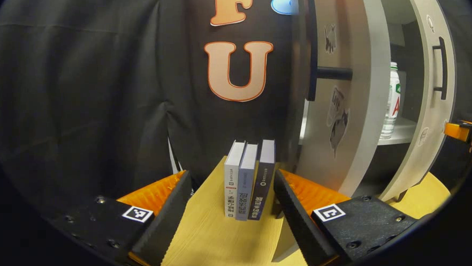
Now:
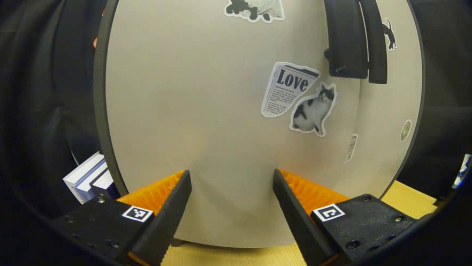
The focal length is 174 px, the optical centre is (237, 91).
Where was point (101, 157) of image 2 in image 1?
[241, 144]
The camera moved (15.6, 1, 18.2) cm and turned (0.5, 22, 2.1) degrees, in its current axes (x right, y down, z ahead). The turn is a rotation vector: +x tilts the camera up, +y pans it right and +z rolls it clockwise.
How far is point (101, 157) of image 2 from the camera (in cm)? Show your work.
In image 1: (241, 144)
Lens distortion: too large to triangulate
Depth: about 28.8 cm
